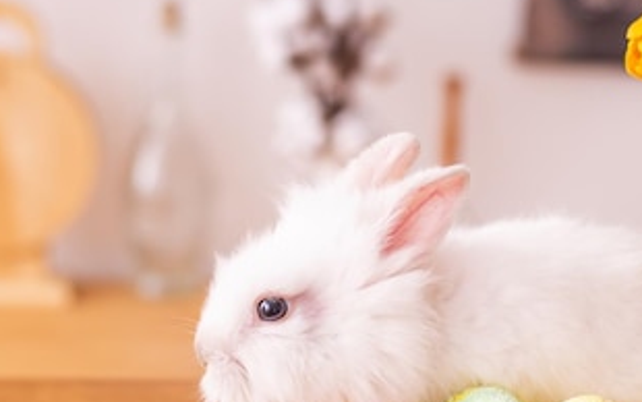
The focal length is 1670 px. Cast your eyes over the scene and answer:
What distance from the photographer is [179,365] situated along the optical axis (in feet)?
5.61

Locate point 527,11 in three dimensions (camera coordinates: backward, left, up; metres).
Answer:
(-2.13, -0.26, 0.24)

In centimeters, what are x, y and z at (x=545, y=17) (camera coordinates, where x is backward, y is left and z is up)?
(-213, -29, 24)

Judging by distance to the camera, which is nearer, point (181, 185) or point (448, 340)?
point (448, 340)

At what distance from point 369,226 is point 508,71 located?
1.26 m

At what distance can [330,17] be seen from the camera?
6.34ft

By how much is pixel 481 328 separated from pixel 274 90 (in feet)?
4.11

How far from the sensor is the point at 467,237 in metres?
0.99

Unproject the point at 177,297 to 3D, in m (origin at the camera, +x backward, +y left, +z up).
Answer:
(-2.05, 0.18, -0.12)

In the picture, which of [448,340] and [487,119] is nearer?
[448,340]

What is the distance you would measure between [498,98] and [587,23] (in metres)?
0.15

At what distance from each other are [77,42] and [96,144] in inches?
6.7

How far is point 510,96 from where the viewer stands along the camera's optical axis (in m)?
2.16

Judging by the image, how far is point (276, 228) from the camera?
97cm

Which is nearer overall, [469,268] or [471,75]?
[469,268]

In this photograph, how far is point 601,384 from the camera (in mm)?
929

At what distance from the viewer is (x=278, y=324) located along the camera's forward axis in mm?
913

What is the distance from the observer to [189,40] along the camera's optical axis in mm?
2138

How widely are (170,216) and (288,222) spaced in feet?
3.67

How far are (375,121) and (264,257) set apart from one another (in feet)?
3.56

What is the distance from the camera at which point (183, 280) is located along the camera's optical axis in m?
2.08
